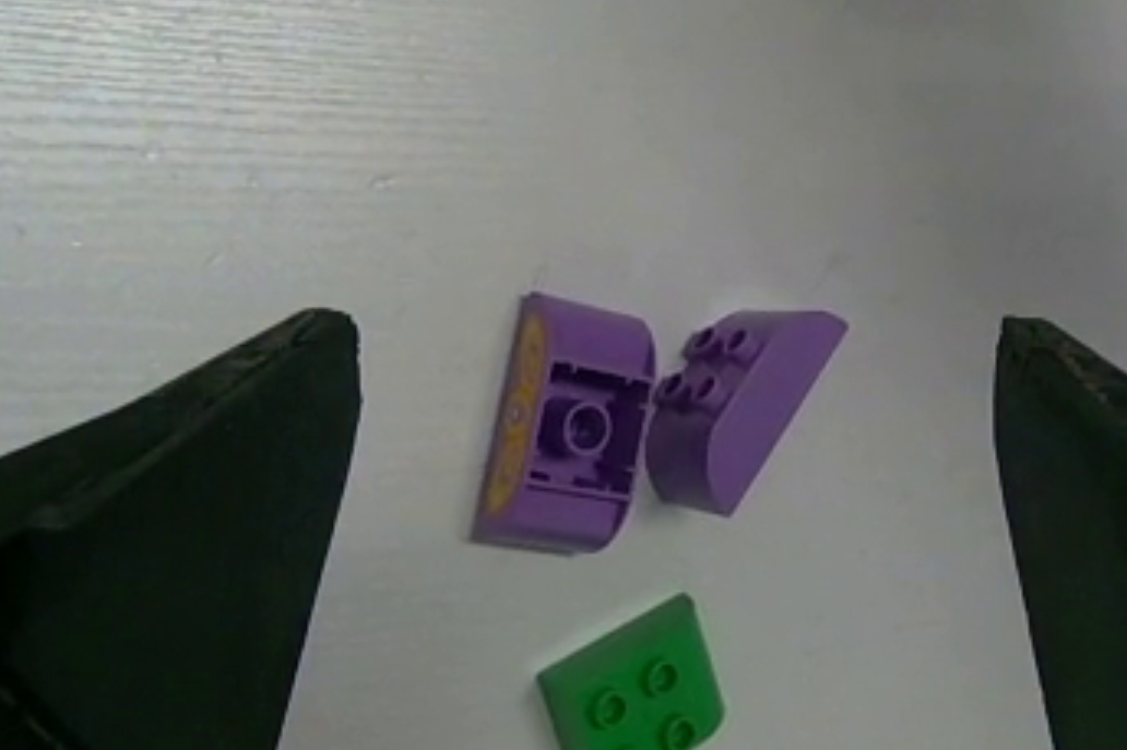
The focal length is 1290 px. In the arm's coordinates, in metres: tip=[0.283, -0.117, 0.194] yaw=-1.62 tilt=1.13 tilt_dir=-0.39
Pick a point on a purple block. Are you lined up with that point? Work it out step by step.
Purple block: pixel (722, 414)
Spot straight below the gripper: (235, 356)
Gap right in the image ≈ 0.115 m
Gap up in the image ≈ -0.013 m
Image right, in the arm's axes = (cos(yaw), sin(yaw)) = (cos(-1.62), sin(-1.62)) = (-0.049, -0.999)
Image up, in the arm's axes = (-sin(yaw), cos(yaw)) = (0.999, -0.049)
Move = gap right × image right + gap up × image up = 0.115 × (-0.049, -0.999) + (-0.013) × (0.999, -0.049) = (-0.019, -0.114) m
Target = tip + move = (0.283, -0.117) + (-0.019, -0.114) = (0.264, -0.231) m
Distance to move = √((-0.019)² + (-0.114)²) = 0.116 m
Lined up (within 0.02 m)? 0.116 ≥ 0.02, so no
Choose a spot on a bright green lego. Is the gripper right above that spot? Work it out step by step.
Bright green lego: pixel (633, 702)
Spot straight below the gripper: (235, 356)
Gap right in the image ≈ 0.098 m
Gap up in the image ≈ -0.086 m
Image right, in the arm's axes = (cos(yaw), sin(yaw)) = (cos(-1.62), sin(-1.62)) = (-0.049, -0.999)
Image up, in the arm's axes = (-sin(yaw), cos(yaw)) = (0.999, -0.049)
Move = gap right × image right + gap up × image up = 0.098 × (-0.049, -0.999) + (-0.086) × (0.999, -0.049) = (-0.091, -0.094) m
Target = tip + move = (0.283, -0.117) + (-0.091, -0.094) = (0.192, -0.211) m
Distance to move = √((-0.091)² + (-0.094)²) = 0.131 m
Lined up (within 0.02 m)? 0.131 ≥ 0.02, so no
